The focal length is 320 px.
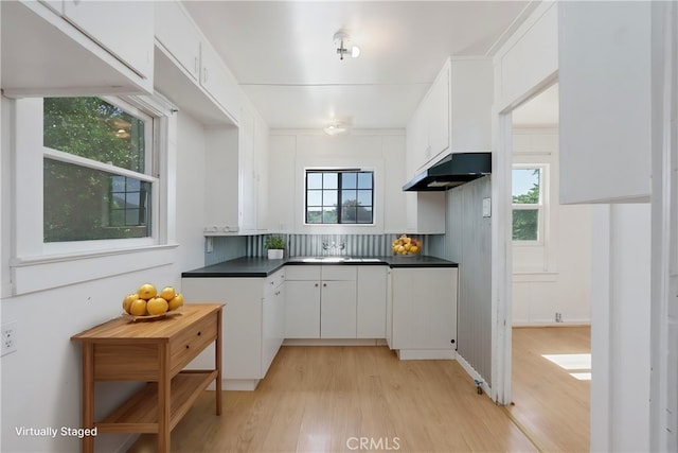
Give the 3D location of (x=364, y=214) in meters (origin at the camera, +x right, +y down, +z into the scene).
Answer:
(0.33, -0.15, 4.08)

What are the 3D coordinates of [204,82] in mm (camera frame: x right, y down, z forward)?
(-886, -953, 2111)

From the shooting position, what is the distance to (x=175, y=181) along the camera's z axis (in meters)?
2.31

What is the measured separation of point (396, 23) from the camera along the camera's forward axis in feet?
6.40

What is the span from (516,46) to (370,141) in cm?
208

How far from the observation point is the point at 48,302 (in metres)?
1.29

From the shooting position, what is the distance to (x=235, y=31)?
203 cm

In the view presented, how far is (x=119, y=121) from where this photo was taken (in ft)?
6.04

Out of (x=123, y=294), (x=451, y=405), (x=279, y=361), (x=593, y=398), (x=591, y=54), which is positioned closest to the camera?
(x=591, y=54)

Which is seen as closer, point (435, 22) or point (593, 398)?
point (593, 398)

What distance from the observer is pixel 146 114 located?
208cm

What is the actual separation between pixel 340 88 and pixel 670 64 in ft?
8.71

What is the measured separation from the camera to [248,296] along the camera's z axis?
2510 millimetres

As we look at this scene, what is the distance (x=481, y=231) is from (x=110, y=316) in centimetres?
256

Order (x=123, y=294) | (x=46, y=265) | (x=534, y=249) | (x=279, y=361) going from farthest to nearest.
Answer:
(x=534, y=249) > (x=279, y=361) > (x=123, y=294) > (x=46, y=265)

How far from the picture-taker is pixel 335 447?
183 cm

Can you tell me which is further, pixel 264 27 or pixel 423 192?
pixel 423 192

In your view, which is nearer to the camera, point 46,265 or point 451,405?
point 46,265

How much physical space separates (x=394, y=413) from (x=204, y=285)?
65.0 inches

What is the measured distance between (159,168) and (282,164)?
6.27ft

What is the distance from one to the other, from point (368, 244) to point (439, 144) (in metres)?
1.69

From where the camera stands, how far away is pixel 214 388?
2.51 meters

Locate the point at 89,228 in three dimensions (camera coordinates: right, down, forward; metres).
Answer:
(-1.25, 0.01, 1.59)
